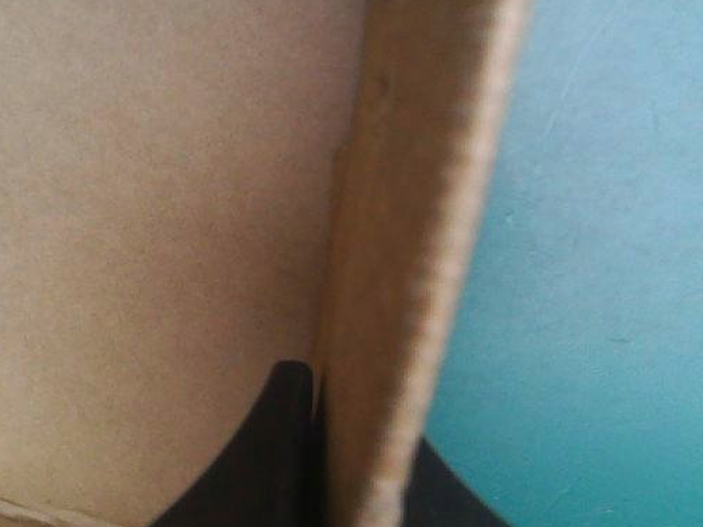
Please report the distance between the lens and point 267,489. (in m)
0.080 m
Check whether the distance from the camera to point 432,496 is below 0.2 m.
Yes
How far off is point 291,484 from whoever took this picture in m?
0.083 m
